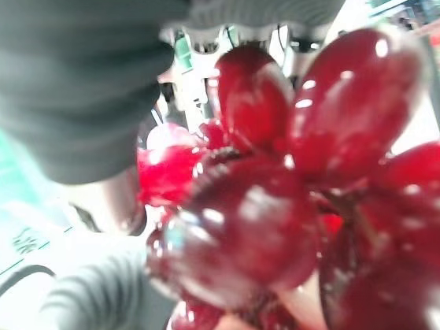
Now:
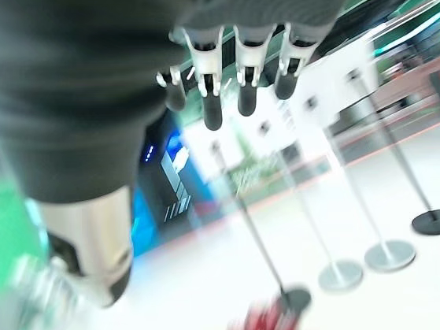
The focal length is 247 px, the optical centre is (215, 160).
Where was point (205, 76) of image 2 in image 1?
moved
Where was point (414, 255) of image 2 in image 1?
hidden
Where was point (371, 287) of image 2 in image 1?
hidden
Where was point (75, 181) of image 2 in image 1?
moved
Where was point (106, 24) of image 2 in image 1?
on the gripper
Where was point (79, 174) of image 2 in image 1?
moved
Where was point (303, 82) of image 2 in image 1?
hidden
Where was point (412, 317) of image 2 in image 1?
hidden
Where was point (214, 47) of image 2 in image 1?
on the gripper
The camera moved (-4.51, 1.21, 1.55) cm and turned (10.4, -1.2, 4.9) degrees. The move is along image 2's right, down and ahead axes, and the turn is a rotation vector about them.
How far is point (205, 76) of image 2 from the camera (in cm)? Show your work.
Match in image 1: it moved, so can't triangulate
Depth ~ 14.6 cm
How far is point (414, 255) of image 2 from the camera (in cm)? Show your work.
Match in image 1: hidden, so can't triangulate
Depth ~ 151.5 cm
